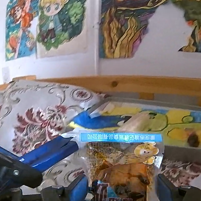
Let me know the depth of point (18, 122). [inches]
19.1 in.
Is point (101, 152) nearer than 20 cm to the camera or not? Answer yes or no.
Yes.
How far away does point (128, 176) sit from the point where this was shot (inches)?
5.0 in.
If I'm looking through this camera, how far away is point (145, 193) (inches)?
4.6 in.
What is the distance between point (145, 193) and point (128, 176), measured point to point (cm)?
1.7 cm.
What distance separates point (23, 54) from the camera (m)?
0.884 m.
